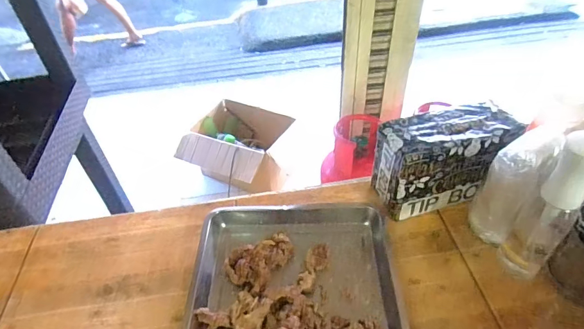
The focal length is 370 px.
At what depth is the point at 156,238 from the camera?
2.383 feet

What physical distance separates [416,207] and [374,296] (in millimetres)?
195

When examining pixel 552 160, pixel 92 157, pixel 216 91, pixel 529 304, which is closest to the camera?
pixel 552 160

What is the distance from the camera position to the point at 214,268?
0.675 meters

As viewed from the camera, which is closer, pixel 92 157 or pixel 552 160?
pixel 552 160

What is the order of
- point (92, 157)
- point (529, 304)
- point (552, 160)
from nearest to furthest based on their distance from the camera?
point (552, 160)
point (529, 304)
point (92, 157)

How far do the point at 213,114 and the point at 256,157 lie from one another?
18.95 inches

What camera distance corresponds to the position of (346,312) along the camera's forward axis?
2.006 ft

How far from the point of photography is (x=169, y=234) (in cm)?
73.1

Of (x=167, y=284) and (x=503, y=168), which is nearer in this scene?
(x=503, y=168)

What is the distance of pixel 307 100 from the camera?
199.2 centimetres

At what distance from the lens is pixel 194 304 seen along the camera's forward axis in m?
0.592

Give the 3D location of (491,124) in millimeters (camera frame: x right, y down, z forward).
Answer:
(353, -70, 660)

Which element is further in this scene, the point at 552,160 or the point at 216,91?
the point at 216,91

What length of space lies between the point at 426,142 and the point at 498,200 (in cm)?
15.1

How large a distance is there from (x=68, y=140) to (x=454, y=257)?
1053 mm

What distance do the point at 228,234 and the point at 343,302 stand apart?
0.248 meters

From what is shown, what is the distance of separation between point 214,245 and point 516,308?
0.529 meters

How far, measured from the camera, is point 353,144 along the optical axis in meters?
1.355

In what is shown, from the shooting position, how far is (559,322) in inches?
22.67

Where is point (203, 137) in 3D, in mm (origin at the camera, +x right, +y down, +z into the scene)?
(-413, -125, 1751)

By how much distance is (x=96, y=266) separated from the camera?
2.261ft

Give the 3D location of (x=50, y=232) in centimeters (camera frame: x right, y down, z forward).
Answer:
(-48.8, 13.8, 75.4)
